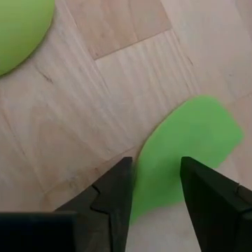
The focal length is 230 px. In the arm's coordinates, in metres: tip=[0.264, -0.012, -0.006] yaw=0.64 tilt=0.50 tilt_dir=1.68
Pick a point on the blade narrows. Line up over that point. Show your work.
Blade narrows: pixel (155, 178)
Going straight down, the gripper lands at: (151, 164)
Error right in the picture ≈ 0.002 m
Error up in the picture ≈ -0.007 m
Picture right, in the arm's axes = (cos(yaw), sin(yaw)) = (cos(0.64), sin(0.64)) = (0.802, 0.597)
Picture up, in the arm's axes = (-sin(yaw), cos(yaw)) = (-0.597, 0.802)
Move = error right × picture right + error up × picture up = 0.002 × (0.802, 0.597) + (-0.007) × (-0.597, 0.802) = (0.006, -0.004) m
New position = tip + move = (0.264, -0.012) + (0.006, -0.004) = (0.270, -0.016) m
Length of the move = √(0.006² + (-0.004)²) = 0.007 m
Lined up before moving (within 0.02 m)? 0.007 < 0.02, so yes
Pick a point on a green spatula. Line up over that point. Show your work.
Green spatula: pixel (189, 143)
Going straight down, the gripper lands at: (151, 164)
Error right in the picture ≈ 0.021 m
Error up in the picture ≈ 0.011 m
Picture right, in the arm's axes = (cos(yaw), sin(yaw)) = (cos(0.64), sin(0.64)) = (0.802, 0.597)
Picture up, in the arm's axes = (-sin(yaw), cos(yaw)) = (-0.597, 0.802)
Move = error right × picture right + error up × picture up = 0.021 × (0.802, 0.597) + 0.011 × (-0.597, 0.802) = (0.010, 0.021) m
New position = tip + move = (0.264, -0.012) + (0.010, 0.021) = (0.274, 0.009) m
Length of the move = √(0.010² + 0.021²) = 0.023 m
Lined up before moving (within 0.02 m)? 0.023 ≥ 0.02, so no
